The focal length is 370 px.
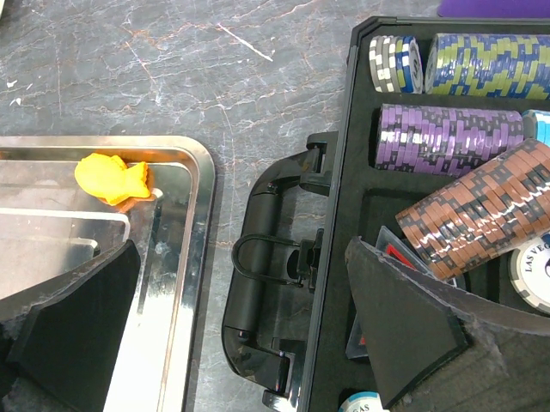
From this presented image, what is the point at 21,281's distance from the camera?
0.27 metres

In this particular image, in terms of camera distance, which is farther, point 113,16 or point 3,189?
point 113,16

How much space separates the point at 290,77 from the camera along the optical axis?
30.2 centimetres

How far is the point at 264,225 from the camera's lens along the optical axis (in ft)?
0.79

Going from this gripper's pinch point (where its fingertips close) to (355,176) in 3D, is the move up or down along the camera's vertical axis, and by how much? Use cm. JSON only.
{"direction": "up", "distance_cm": 3.4}

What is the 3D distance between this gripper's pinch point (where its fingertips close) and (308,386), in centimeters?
8.2

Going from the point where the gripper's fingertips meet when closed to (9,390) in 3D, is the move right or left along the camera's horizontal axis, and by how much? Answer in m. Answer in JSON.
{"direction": "left", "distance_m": 0.035}

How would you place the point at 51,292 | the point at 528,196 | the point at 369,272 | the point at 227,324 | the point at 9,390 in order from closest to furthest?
the point at 9,390 → the point at 51,292 → the point at 369,272 → the point at 528,196 → the point at 227,324

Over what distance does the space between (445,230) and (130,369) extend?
0.694 feet

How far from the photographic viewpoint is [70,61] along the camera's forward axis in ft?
1.11

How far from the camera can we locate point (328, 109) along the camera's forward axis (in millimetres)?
288

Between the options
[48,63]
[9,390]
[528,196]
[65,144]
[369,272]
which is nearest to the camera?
[9,390]

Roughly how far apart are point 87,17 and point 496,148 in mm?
375

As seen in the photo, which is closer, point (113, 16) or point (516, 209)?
point (516, 209)

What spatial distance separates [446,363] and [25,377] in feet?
0.28

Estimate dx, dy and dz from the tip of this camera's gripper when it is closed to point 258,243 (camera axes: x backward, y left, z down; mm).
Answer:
(-88, -3, 7)

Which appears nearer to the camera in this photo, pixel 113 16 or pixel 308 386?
pixel 308 386

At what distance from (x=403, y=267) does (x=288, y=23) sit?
271 millimetres

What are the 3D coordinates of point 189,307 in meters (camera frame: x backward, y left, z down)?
(-0.243, 0.057, 0.068)

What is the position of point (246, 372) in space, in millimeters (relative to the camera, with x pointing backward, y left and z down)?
(-208, 17, 94)

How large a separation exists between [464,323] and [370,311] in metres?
0.05

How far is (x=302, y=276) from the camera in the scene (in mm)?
209

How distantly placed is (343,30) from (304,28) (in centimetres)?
3.2

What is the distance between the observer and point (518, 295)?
184mm

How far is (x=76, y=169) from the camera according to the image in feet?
0.91

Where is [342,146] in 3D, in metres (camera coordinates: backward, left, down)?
(-0.219, -0.038, -0.034)

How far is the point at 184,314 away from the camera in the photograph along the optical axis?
24.3 centimetres
